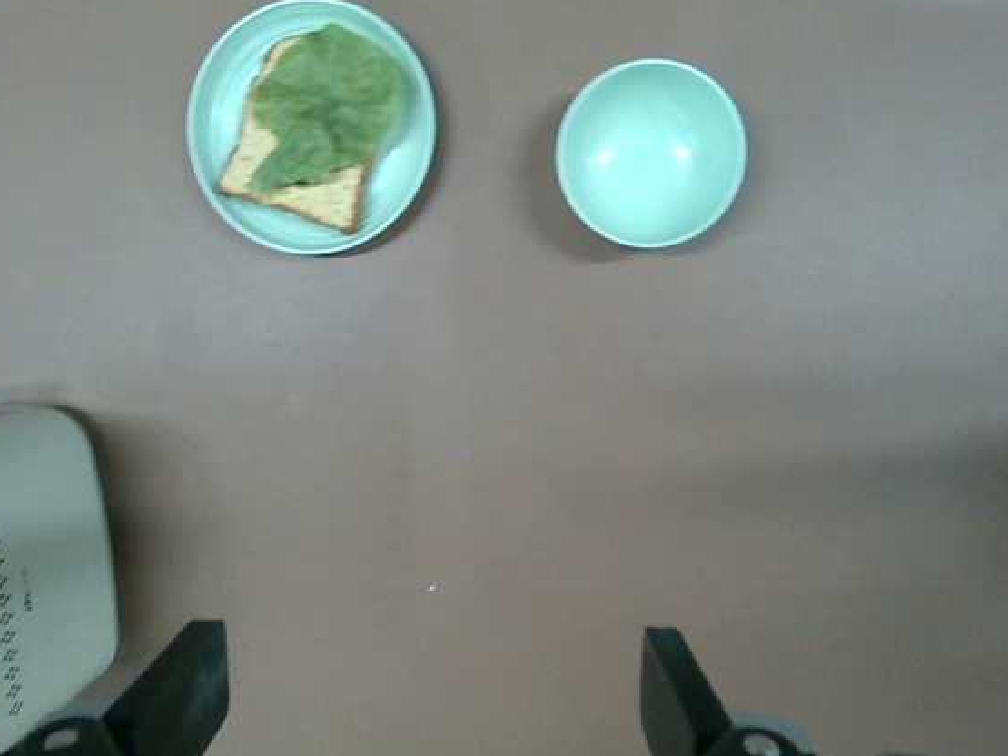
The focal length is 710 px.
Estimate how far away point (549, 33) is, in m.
0.56
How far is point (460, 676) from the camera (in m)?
0.62
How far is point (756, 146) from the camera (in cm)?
55.9
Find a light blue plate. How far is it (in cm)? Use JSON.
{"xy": [233, 62], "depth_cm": 56.3}
